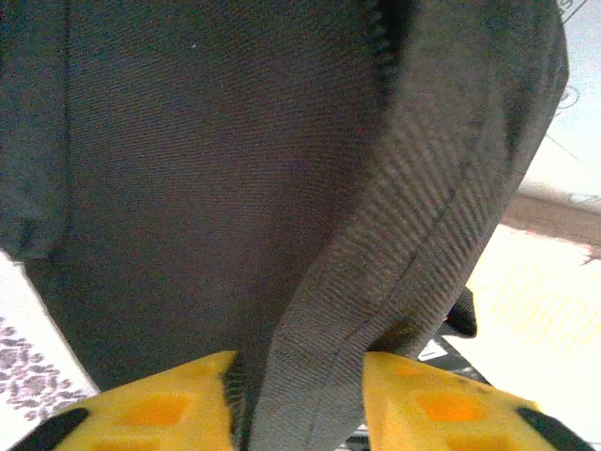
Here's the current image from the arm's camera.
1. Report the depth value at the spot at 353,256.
I'd estimate 7.6 centimeters.
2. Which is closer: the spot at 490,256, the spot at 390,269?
Should be the spot at 390,269.
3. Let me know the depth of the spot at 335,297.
Around 7.9 centimeters.
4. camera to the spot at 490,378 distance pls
Estimated at 28.1 centimeters.
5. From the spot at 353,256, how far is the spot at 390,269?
About 0.9 centimeters apart.
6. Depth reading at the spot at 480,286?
It's roughly 22.5 centimeters from the lens.
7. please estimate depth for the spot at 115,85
The camera is 13.5 centimeters from the spot at 115,85.
